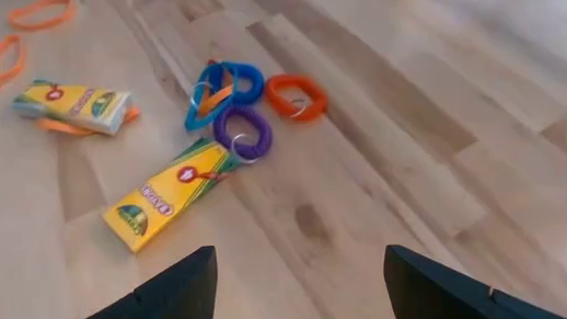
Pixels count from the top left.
Reading the photo as a north-up map, which of the purple coil or the yellow packet at (x=147, y=209) would you reach first when walking in from its southern edge?
=> the yellow packet
As a shutter curtain closes across the frame starting from the left, which is hidden last, the purple coil or the yellow packet at (x=147, y=209)?
=> the purple coil
To carry something from the purple coil over to the yellow packet at (x=147, y=209), which direction in the camera image does the arm travel, right or left?
=> left
